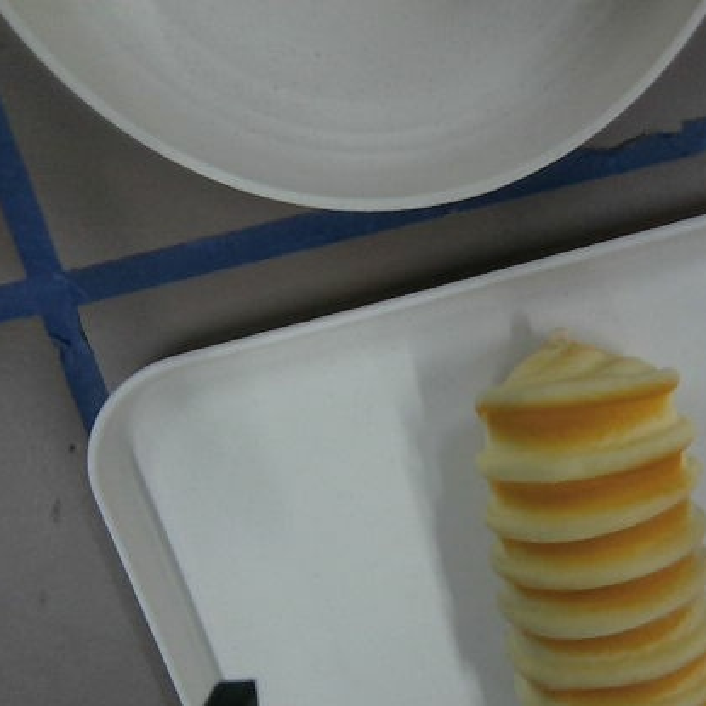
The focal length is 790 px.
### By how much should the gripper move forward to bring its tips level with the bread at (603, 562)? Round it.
6 cm.

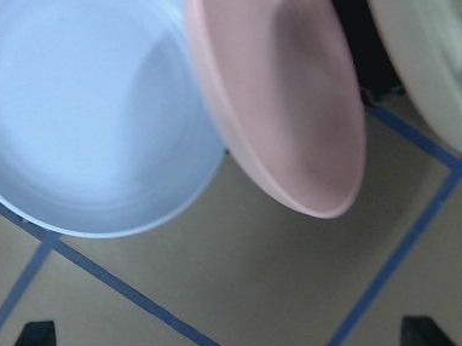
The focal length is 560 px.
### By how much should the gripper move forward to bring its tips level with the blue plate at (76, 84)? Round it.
28 cm.

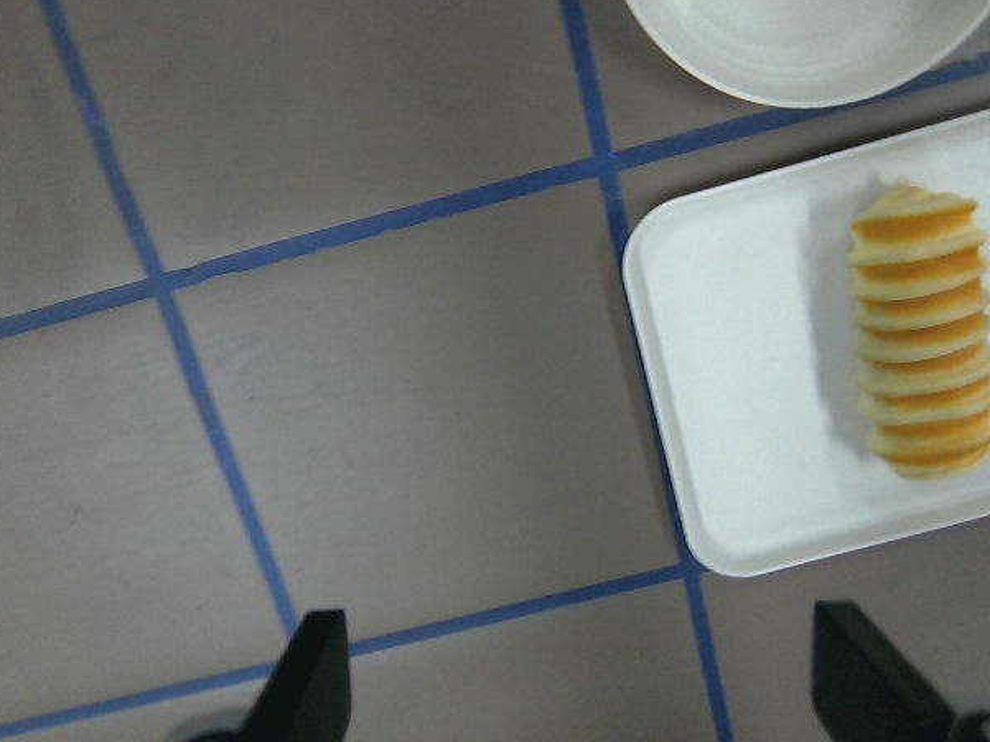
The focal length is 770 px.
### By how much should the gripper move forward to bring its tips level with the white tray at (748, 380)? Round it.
26 cm.

